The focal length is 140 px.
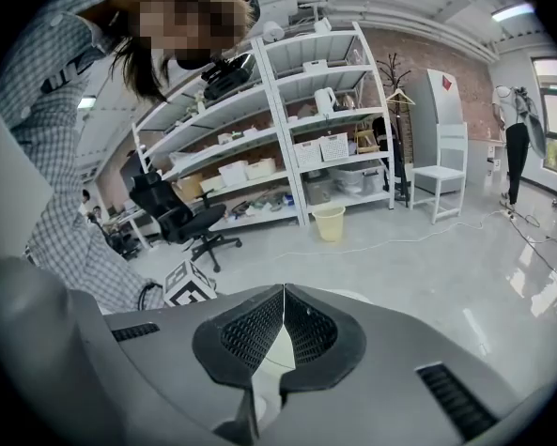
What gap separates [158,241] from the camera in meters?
2.428

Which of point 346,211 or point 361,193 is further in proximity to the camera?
point 346,211

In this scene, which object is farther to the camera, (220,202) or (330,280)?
(220,202)

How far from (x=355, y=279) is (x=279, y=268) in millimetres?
551

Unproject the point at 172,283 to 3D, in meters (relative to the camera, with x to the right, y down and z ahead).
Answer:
(-0.175, 0.100, 0.195)

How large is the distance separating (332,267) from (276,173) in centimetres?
99.8

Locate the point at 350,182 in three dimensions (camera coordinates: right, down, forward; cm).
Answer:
(72.8, -40.5, 129.9)

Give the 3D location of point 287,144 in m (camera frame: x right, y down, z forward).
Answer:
(0.082, -0.713, 1.174)

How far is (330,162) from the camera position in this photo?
119.5 cm

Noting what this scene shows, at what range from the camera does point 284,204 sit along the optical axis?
1722 mm

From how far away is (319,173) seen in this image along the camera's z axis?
1.737 meters

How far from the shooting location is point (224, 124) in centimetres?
165.8

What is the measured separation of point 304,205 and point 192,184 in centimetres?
131.8

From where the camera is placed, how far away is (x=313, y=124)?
1.183 metres

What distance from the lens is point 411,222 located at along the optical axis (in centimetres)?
100.3

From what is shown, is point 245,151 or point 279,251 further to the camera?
point 245,151

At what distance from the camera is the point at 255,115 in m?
1.601

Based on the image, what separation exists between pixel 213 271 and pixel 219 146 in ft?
4.060

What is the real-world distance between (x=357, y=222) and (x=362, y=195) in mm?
282

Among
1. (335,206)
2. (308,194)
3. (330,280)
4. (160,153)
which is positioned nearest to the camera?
(330,280)

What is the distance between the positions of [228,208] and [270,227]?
101.6cm

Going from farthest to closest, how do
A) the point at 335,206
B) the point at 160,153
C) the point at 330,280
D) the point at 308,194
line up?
1. the point at 160,153
2. the point at 308,194
3. the point at 335,206
4. the point at 330,280

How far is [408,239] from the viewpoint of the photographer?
859 mm
